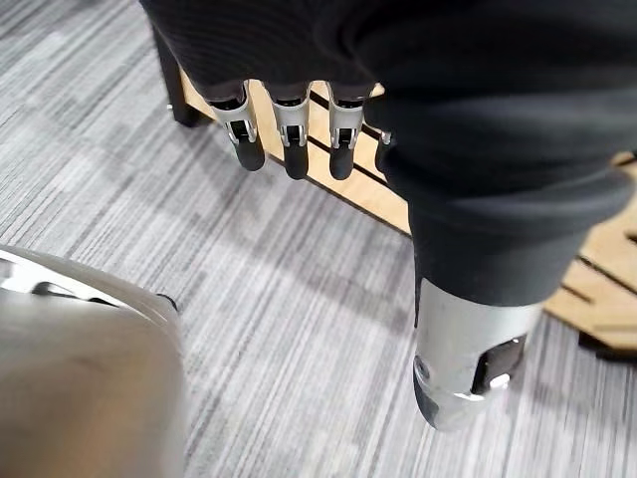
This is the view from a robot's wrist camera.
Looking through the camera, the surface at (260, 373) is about 25.0 inches away.
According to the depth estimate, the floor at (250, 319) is 25.7 inches from the camera.
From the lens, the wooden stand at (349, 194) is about 29.3 inches away.
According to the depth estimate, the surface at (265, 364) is 25.2 inches from the camera.
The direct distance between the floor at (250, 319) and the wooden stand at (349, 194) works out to 14.7 inches.
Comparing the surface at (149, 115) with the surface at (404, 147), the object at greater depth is the surface at (149, 115).
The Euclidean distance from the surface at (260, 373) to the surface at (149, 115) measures 25.5 inches.
